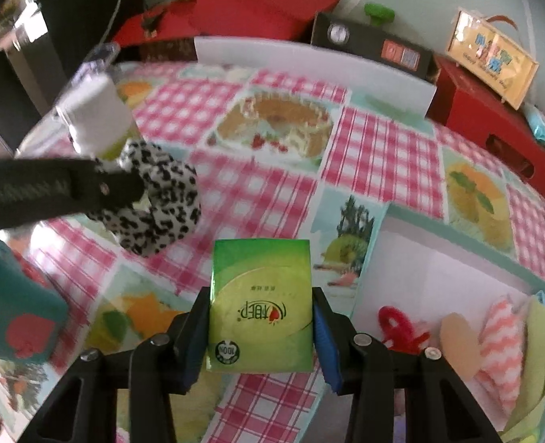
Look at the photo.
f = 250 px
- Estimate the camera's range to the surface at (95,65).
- 28 cm, roughly.
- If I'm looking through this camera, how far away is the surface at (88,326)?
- The surface at (88,326) sits about 14 cm away.
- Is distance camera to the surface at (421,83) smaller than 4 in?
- no
